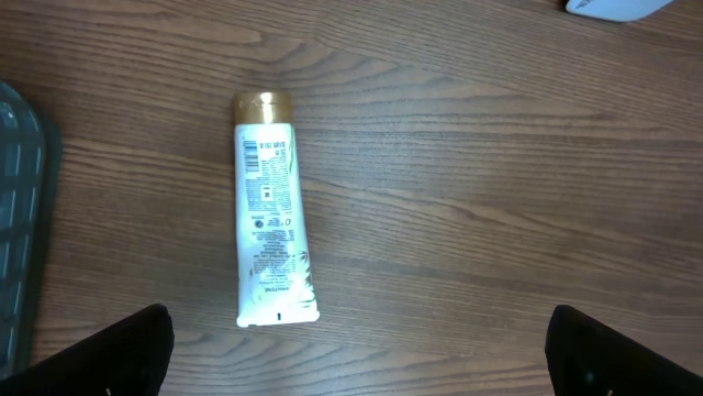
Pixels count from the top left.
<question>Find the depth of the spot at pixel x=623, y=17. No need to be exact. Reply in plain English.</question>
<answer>Its depth is about 14 inches.</answer>
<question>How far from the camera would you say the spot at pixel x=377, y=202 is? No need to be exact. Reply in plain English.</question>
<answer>Maybe 14 inches.</answer>
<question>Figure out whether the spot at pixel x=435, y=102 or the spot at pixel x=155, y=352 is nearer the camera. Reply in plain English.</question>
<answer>The spot at pixel x=155, y=352 is closest.</answer>
